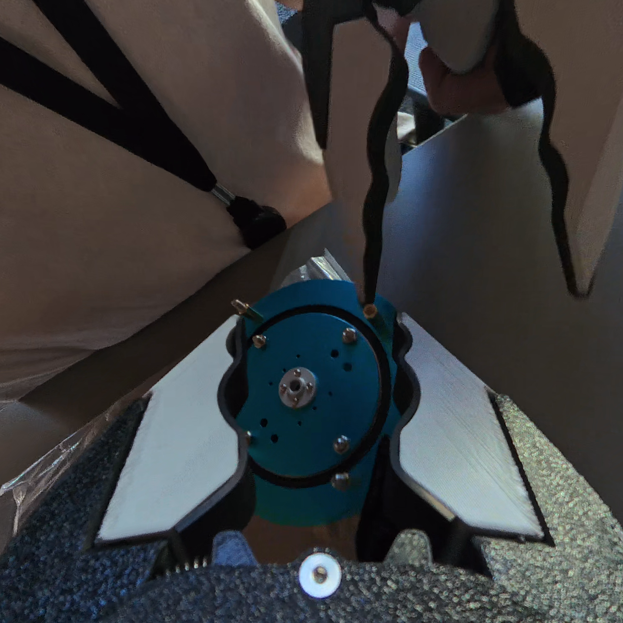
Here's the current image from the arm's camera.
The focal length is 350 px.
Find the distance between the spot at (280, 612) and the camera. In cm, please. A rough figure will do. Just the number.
4
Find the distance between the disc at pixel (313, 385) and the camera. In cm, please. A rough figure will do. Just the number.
16
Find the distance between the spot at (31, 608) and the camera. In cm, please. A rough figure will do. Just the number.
5
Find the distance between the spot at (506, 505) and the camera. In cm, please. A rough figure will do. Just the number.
6
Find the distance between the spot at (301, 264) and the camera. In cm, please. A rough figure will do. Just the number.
24
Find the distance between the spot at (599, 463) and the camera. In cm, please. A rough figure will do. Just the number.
13
